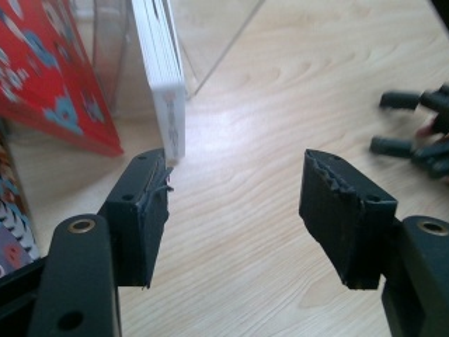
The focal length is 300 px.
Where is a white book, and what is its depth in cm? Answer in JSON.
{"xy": [156, 31], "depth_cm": 13.9}
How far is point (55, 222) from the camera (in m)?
0.218
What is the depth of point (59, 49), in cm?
20.0
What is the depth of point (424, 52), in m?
0.469
